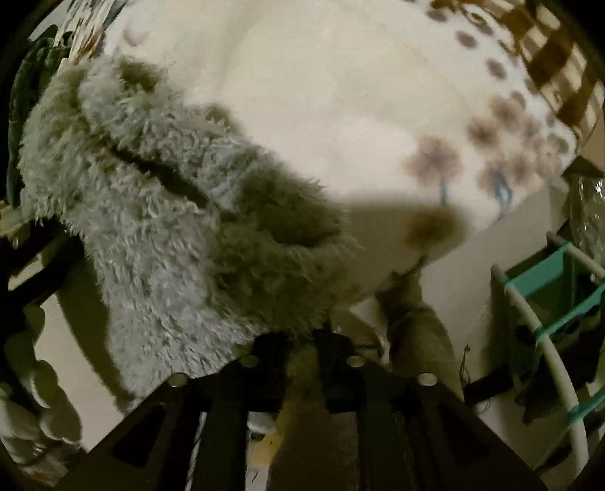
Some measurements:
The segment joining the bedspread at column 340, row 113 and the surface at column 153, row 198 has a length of 128 mm.
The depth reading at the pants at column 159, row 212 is 127 mm.
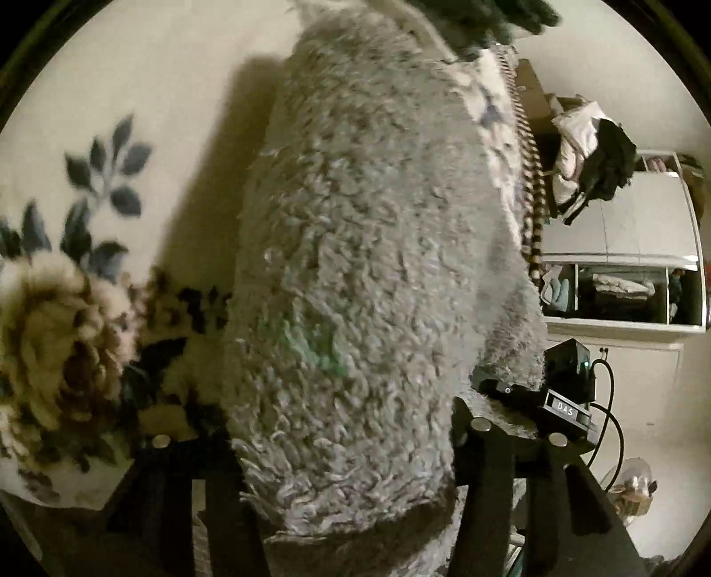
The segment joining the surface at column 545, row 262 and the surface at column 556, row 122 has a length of 1389 mm.
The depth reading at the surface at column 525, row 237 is 431 mm.
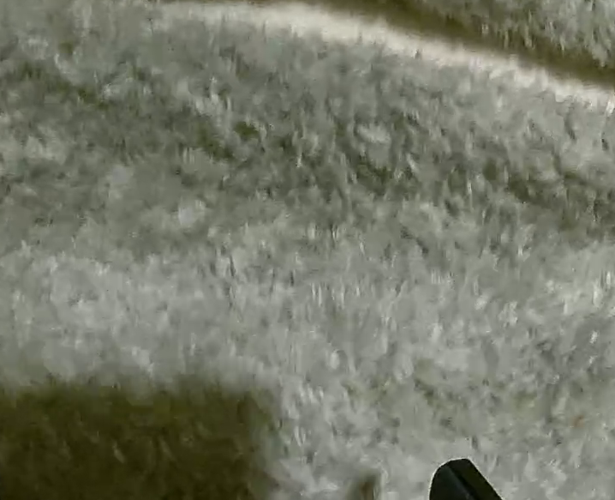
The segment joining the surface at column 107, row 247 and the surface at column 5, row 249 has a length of 38 mm.
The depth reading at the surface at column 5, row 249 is 162 mm.
